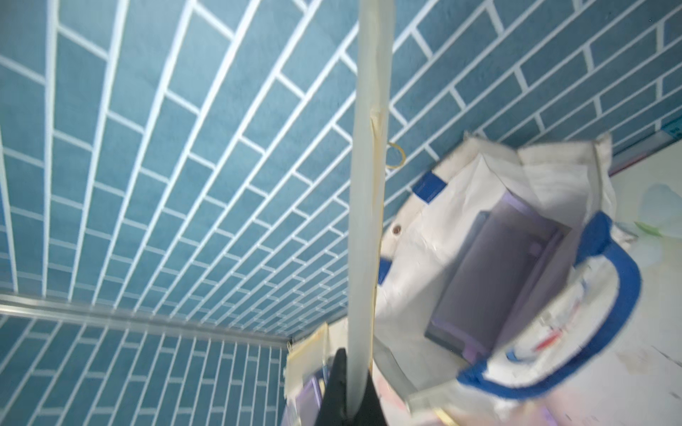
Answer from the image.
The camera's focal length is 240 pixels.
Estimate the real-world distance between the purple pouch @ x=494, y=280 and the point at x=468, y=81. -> 282 mm
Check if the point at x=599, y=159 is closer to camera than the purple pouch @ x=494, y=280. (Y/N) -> Y
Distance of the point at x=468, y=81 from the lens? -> 284 mm
